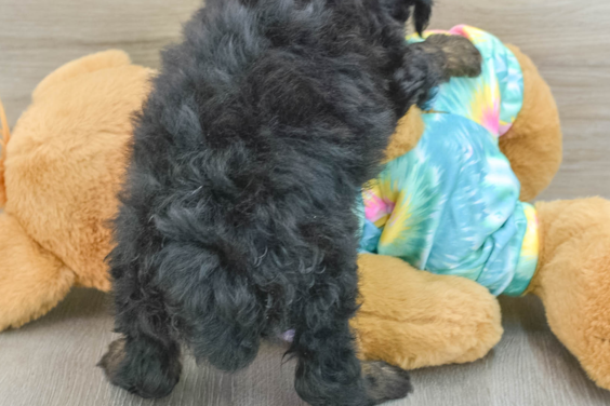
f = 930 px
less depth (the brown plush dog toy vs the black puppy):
The black puppy
